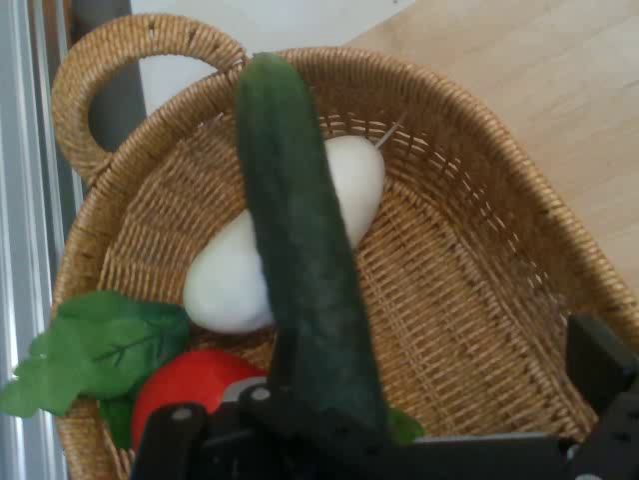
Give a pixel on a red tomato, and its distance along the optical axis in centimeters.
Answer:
(191,391), 28.2 centimeters

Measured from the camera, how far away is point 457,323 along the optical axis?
0.30m

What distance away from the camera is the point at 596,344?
15.1 centimetres

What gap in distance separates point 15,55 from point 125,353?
265 millimetres

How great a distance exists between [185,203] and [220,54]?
9.6 cm

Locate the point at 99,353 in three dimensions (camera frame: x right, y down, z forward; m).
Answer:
(-0.114, 0.059, 0.314)

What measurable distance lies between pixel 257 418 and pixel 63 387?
21.8cm

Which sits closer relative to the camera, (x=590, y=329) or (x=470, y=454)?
(x=470, y=454)

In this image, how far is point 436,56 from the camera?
33.1 centimetres

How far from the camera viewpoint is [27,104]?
0.44 m

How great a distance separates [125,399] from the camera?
323 mm

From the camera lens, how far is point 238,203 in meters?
0.36

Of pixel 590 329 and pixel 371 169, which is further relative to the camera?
pixel 371 169

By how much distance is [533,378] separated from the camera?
0.29m

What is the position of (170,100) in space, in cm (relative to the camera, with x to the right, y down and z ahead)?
(-7.8, -7.2, 31.5)

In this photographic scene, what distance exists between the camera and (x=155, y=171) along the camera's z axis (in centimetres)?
33.8

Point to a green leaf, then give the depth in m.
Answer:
[100,351], 0.314 m

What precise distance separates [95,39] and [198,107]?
5.8 cm

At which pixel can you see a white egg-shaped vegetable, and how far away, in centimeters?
[231,284], 29.2 centimeters
